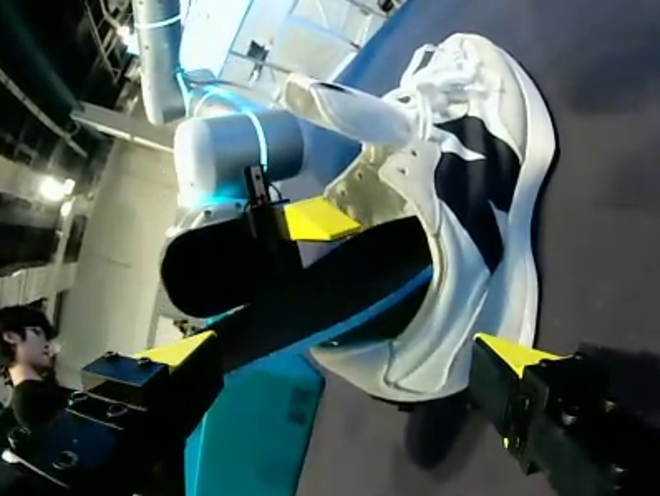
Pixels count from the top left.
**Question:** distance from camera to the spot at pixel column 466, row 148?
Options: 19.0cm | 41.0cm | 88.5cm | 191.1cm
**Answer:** 19.0cm

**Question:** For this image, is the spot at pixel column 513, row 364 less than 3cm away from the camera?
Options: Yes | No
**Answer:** No

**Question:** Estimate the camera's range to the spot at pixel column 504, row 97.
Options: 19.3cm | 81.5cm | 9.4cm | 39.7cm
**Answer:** 19.3cm

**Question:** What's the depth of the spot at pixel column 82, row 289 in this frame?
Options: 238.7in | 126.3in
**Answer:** 238.7in

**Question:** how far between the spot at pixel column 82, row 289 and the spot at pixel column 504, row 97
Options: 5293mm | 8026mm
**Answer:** 8026mm

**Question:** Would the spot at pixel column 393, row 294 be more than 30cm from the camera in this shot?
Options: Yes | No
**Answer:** No

